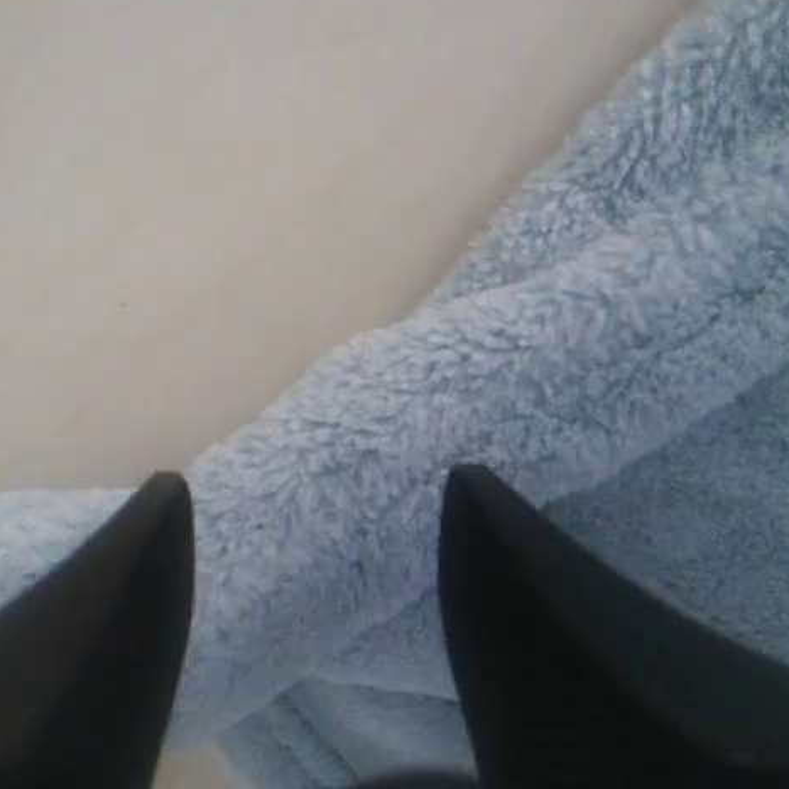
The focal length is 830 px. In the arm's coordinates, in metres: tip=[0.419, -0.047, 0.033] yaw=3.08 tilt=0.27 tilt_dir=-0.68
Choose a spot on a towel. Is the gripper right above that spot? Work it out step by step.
Towel: at (641, 345)
Where the gripper would land: (355, 505)
Offset right in the picture ≈ 0.045 m
Offset up in the picture ≈ 0.028 m
Picture right, in the arm's axes = (cos(yaw), sin(yaw)) = (cos(3.08), sin(3.08)) = (-0.998, 0.062)
Picture up, in the arm's axes = (-sin(yaw), cos(yaw)) = (-0.062, -0.998)
Move = offset right * picture right + offset up * picture up = 0.045 * (-0.998, 0.062) + 0.028 * (-0.062, -0.998) = (-0.047, -0.025) m
Goal = tip + move = (0.419, -0.047) + (-0.047, -0.025) = (0.372, -0.072) m
Length of the move = sqrt((-0.047)^2 + (-0.025)^2) = 0.053 m
Lined up (within 0.02 m)? 0.053 >= 0.02, so no
